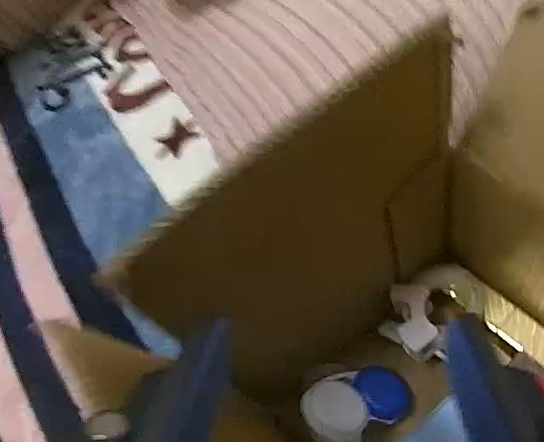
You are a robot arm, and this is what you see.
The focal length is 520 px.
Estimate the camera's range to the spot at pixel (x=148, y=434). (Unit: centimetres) 8.1 centimetres
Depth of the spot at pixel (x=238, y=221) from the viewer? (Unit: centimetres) 14.9 centimetres
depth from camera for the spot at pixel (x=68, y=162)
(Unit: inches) 16.2 inches
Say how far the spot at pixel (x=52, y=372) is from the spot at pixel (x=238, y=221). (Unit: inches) 9.4 inches
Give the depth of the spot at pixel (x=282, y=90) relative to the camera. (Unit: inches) 11.7 inches
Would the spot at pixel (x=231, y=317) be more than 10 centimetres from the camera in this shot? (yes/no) yes
